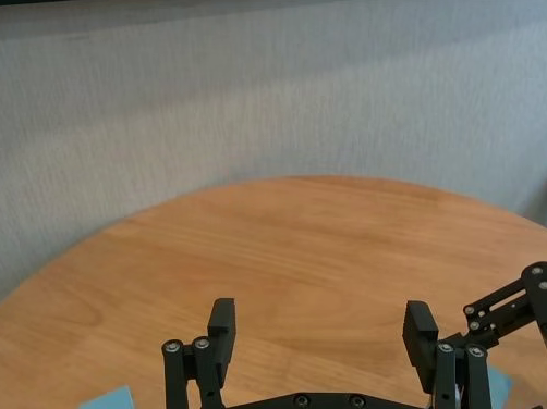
Q1. Length of the straight line joining the surface at (126, 138) and the surface at (494, 115) in meters?
A1. About 0.877 metres.

Q2. Is the surface at (126, 138) out past 1 metre from the camera? Answer yes or no.
A2. no

Q3. Can you tell how far the surface at (268, 5) is from the camera in meters?
A3. It's 0.528 metres away.

